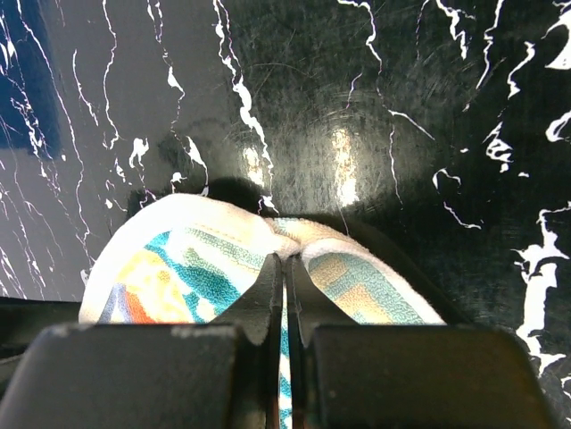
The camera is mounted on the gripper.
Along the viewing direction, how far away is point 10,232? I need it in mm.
around 325 mm
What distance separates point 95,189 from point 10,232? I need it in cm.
around 17.3 cm
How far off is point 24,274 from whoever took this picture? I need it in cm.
around 34.1 cm
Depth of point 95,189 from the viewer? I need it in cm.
around 22.4 cm
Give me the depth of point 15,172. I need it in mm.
around 278 mm
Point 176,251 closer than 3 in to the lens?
no
